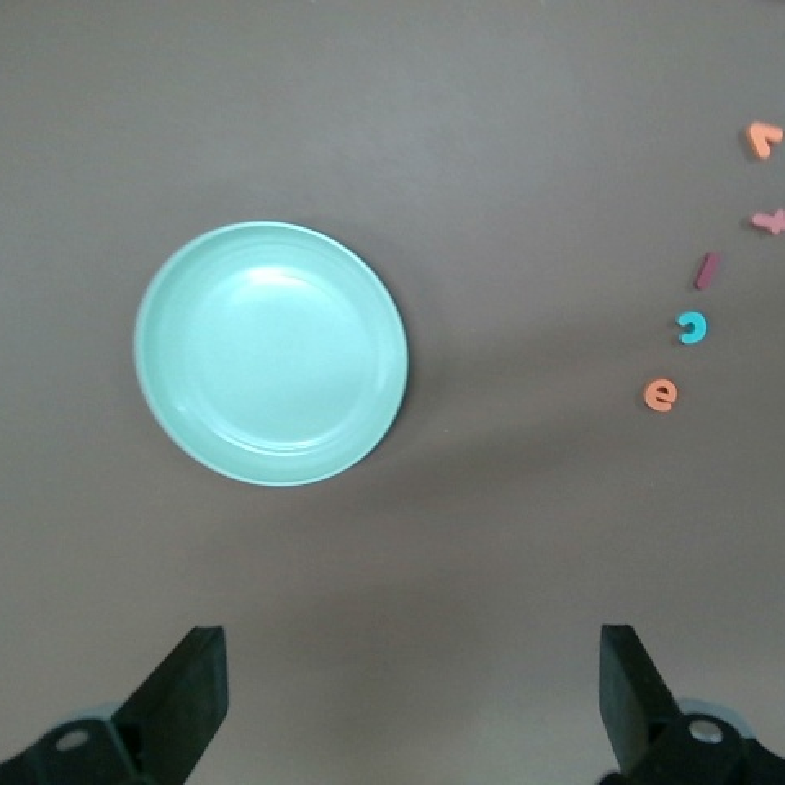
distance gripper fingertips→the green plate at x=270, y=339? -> Approx. 358 mm.
